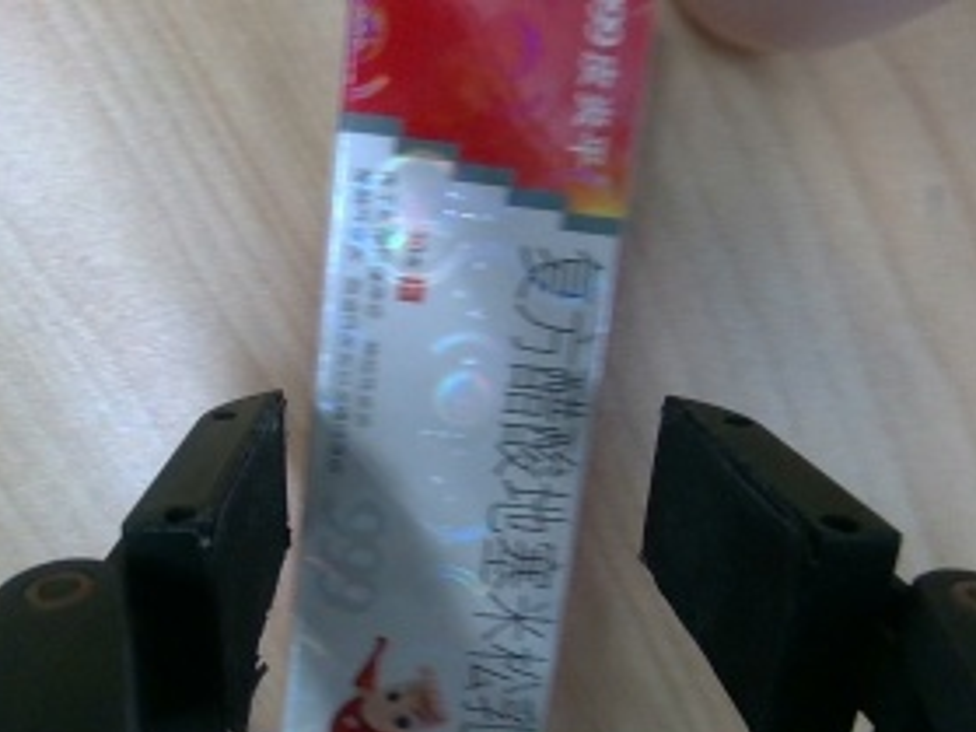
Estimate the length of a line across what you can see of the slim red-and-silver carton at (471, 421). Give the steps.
Actual size ≈ 3.8 cm
Endpoints: (317, 404), (588, 434)
Size in pixels = √((588 − 317)² + (434 − 404)²) = 273 px
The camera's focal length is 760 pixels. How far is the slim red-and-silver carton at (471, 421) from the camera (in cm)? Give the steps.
Depth = focal length × actual size ÷ size in pixels = 760 × 3.8 ÷ 273 = 10.6 cm
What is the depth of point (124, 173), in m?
0.121
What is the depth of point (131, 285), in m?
0.124
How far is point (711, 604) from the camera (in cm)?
8.6
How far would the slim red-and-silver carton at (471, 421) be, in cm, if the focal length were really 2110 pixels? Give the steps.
Depth = focal length × actual size ÷ size in pixels = 2110 × 3.8 ÷ 273 = 29.4 cm
